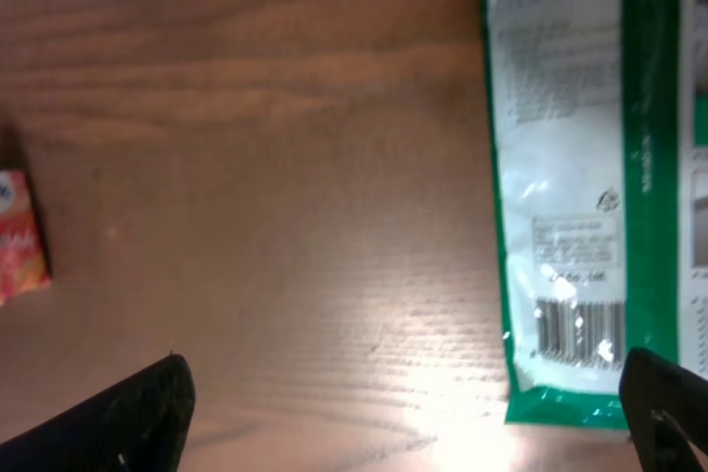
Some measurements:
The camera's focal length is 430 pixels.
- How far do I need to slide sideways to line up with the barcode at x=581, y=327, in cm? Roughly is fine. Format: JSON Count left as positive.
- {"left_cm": -8}
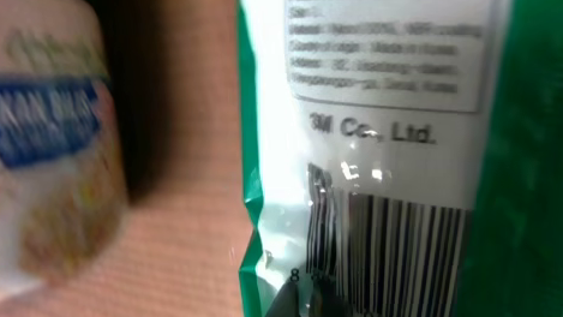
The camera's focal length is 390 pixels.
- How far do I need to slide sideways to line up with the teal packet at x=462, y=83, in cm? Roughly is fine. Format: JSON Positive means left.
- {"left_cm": -3}
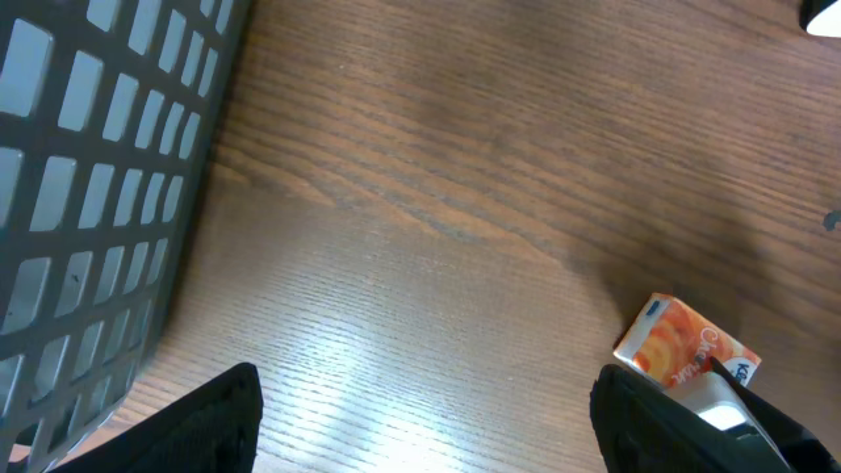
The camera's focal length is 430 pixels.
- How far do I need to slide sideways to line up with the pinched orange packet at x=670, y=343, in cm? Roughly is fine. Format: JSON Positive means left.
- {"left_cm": -16}
